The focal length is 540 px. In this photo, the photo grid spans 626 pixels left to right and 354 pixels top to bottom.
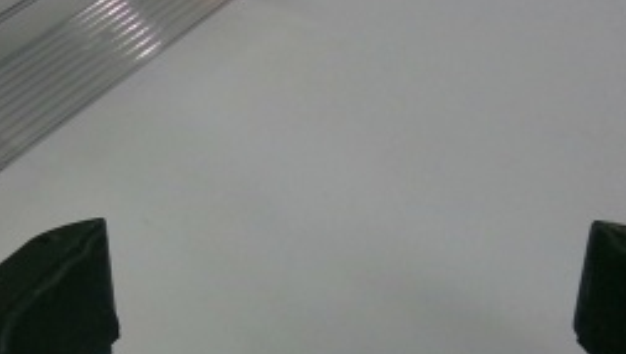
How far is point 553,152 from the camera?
26.3 centimetres

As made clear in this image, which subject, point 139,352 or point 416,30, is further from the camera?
point 416,30

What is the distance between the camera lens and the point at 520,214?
243 mm

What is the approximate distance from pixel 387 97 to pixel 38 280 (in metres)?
0.252

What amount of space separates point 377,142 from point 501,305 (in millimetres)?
104

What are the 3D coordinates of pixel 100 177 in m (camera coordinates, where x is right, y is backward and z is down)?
(-0.115, -0.288, 0.000)

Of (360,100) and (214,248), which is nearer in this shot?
(214,248)

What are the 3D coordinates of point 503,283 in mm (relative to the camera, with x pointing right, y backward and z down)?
(79, -222, 44)

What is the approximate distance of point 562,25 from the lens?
32.1 centimetres

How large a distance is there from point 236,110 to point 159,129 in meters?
0.045

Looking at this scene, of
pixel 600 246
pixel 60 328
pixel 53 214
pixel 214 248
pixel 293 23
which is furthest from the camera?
pixel 293 23

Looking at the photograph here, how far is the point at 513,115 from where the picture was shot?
28.2cm

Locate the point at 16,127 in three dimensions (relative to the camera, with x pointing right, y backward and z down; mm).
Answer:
(-179, -320, -30)

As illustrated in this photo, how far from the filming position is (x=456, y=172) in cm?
26.2

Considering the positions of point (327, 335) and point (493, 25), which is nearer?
point (327, 335)

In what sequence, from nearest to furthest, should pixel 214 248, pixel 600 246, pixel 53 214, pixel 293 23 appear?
pixel 600 246, pixel 214 248, pixel 53 214, pixel 293 23

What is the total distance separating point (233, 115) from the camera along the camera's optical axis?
30.6 cm

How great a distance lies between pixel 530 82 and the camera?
0.295m

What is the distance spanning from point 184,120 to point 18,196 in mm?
99

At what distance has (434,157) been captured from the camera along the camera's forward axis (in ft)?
0.885

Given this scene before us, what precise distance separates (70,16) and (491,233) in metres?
0.330

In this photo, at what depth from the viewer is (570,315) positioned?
0.691 feet
